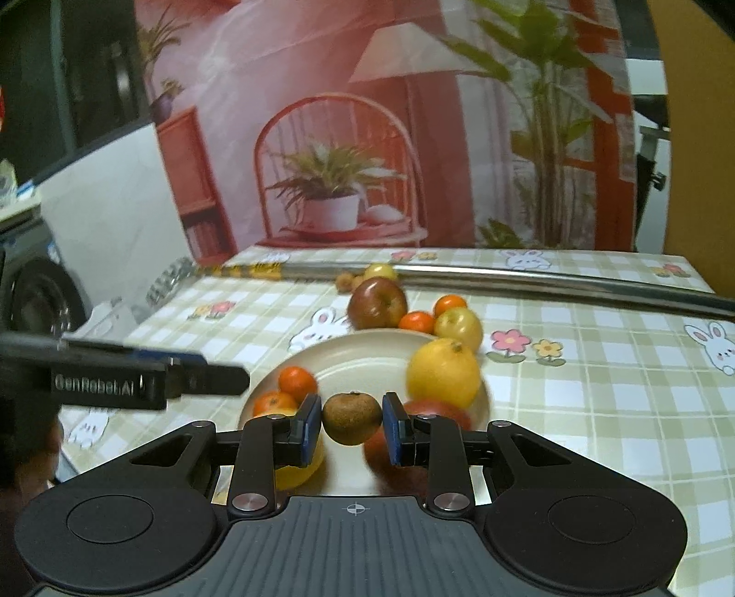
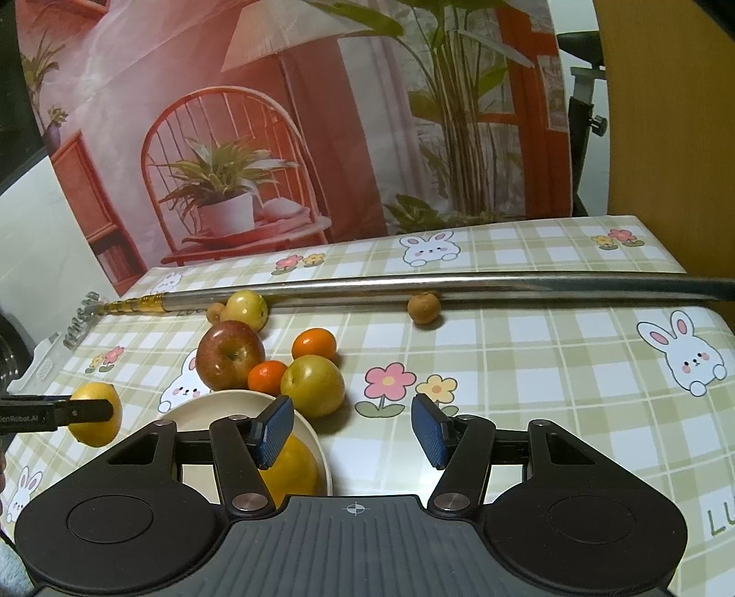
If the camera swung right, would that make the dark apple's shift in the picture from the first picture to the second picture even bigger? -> Yes.
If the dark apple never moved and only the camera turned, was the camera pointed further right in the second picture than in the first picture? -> Yes.
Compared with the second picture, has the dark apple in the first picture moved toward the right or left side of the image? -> Right.
